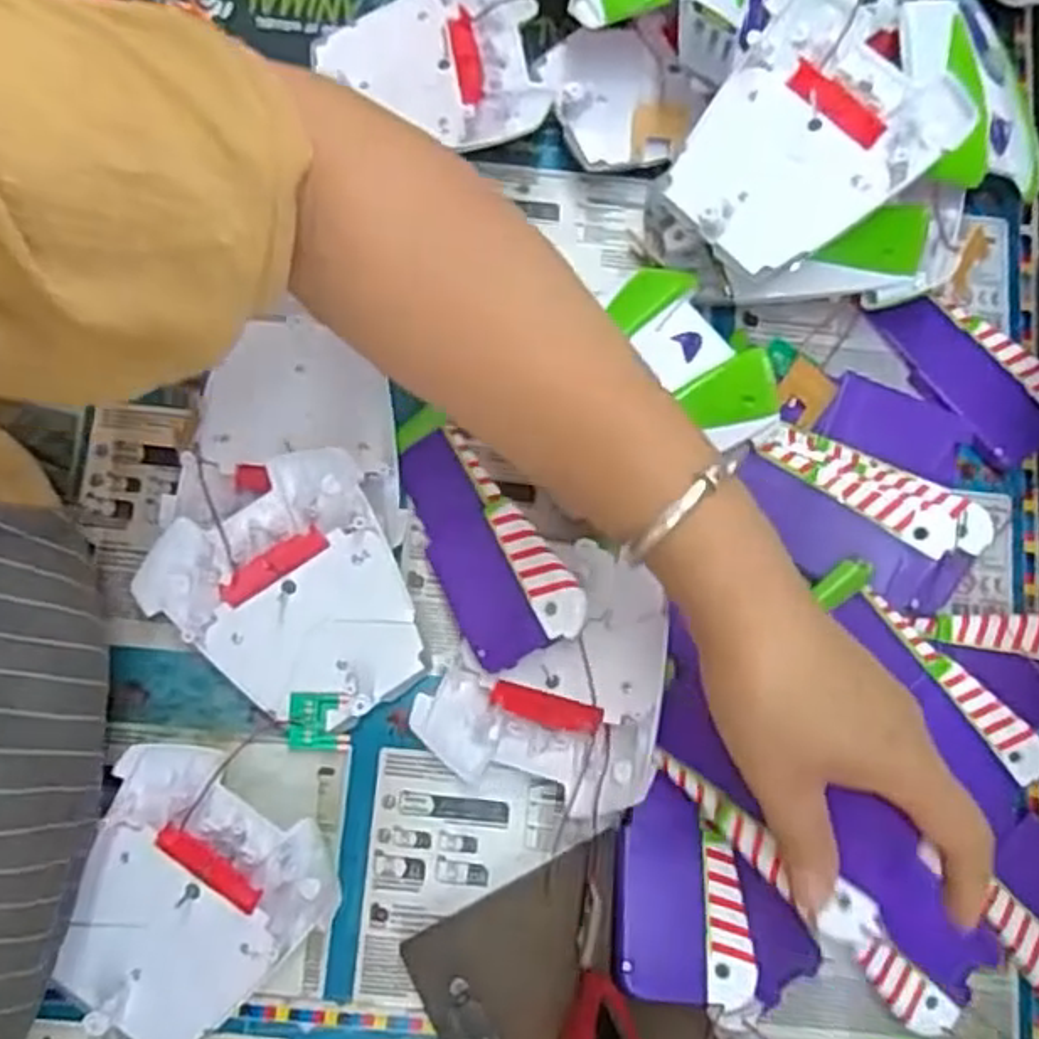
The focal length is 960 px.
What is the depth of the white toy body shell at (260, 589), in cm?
41.5
